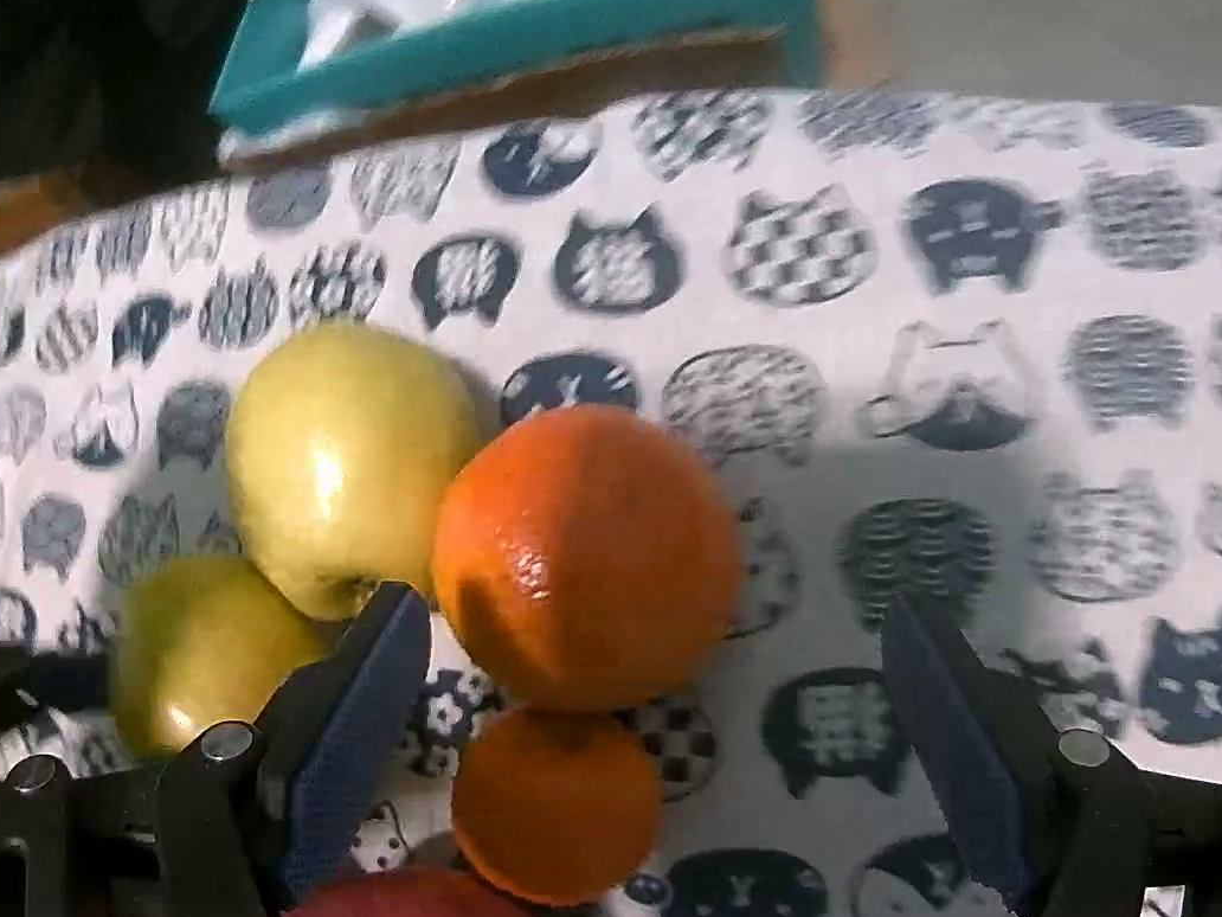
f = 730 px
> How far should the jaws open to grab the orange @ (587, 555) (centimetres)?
6.3 centimetres
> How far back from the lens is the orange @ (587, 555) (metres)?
0.137 metres
